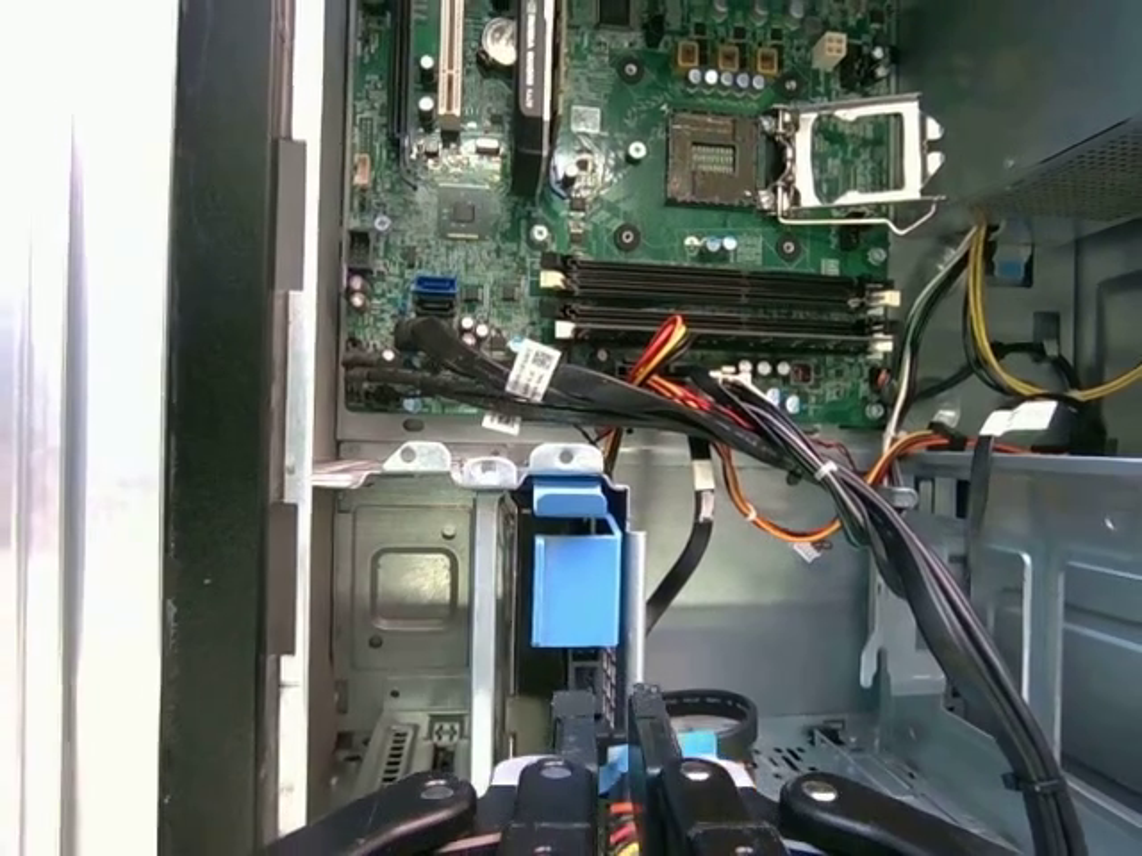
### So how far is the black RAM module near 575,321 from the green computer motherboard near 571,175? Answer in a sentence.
The direct distance between the black RAM module near 575,321 and the green computer motherboard near 571,175 works out to 6.6cm.

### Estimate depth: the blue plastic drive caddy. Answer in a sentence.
From where the picture was taken, the blue plastic drive caddy is about 16.6cm away.

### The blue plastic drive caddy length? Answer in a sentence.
The true length of the blue plastic drive caddy, not its pixel size, is 4.0cm.

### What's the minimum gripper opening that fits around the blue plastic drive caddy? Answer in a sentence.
The blue plastic drive caddy is roughly 2.1cm across.

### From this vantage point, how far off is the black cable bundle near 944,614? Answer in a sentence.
The black cable bundle near 944,614 is at a depth of 22.2cm.

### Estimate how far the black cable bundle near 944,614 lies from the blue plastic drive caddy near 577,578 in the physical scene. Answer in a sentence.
The straight-line distance between the blue plastic drive caddy near 577,578 and the black cable bundle near 944,614 is 13.2cm.

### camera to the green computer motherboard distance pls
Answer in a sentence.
The green computer motherboard appears at a camera distance of 30.4cm.

